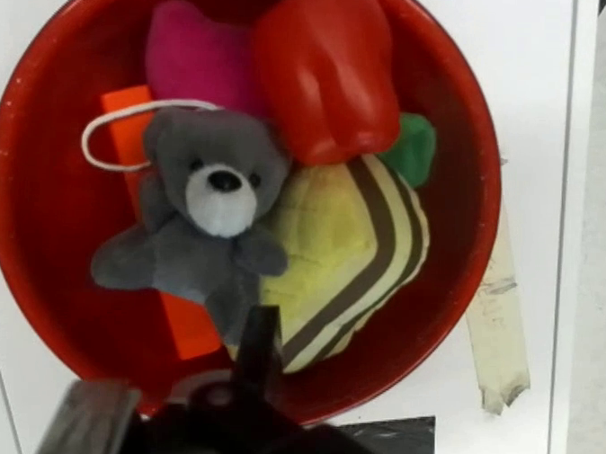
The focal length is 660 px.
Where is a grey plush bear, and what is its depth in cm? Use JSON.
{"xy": [218, 198], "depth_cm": 16.8}
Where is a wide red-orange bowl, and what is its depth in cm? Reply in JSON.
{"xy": [66, 333], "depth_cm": 21.1}
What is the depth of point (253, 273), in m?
0.193
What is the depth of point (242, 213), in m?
0.173
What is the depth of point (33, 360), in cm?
26.5
